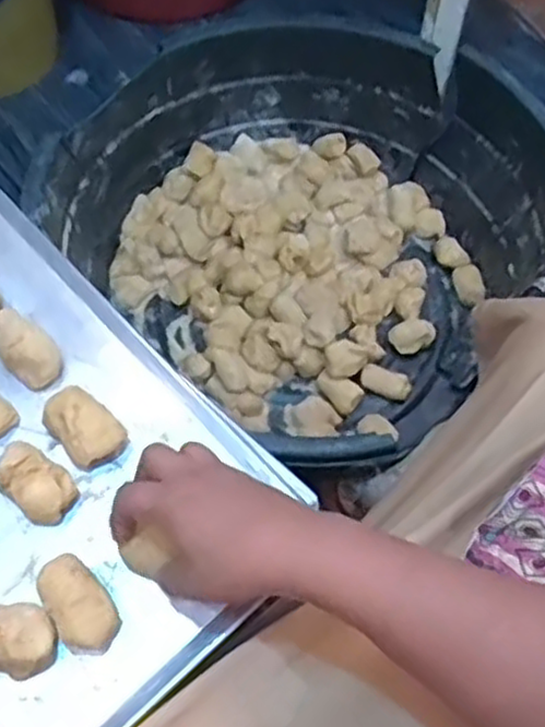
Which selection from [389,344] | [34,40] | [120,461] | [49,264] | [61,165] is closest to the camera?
[120,461]

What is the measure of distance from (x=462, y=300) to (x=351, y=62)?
355 millimetres

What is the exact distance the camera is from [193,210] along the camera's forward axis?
1.053m

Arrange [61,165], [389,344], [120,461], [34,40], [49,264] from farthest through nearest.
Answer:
[34,40] → [389,344] → [61,165] → [49,264] → [120,461]

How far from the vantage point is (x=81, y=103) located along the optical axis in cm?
121.5

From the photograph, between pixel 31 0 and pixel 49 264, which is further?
pixel 31 0

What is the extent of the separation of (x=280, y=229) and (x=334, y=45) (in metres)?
0.250

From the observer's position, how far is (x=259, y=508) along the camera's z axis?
432mm

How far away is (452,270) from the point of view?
108.5 cm

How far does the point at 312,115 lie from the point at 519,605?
34.24 inches

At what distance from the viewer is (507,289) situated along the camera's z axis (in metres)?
0.976

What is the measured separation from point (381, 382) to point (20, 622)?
1.976 feet

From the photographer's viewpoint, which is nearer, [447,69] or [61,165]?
[61,165]

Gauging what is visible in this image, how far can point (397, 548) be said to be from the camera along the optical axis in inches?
16.17

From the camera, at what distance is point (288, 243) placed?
1053 millimetres

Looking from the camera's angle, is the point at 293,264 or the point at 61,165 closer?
the point at 61,165

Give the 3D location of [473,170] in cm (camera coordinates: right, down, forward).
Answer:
(27.8, -26.6, 106.3)

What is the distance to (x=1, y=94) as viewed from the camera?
119.4 centimetres

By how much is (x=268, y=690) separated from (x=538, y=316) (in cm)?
29.7

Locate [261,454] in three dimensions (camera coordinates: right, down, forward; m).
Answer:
(-0.008, 0.068, 0.566)

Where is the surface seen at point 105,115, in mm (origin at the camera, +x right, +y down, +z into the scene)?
(-204, -304, 946)

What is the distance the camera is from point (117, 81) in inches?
48.30

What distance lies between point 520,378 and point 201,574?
227mm
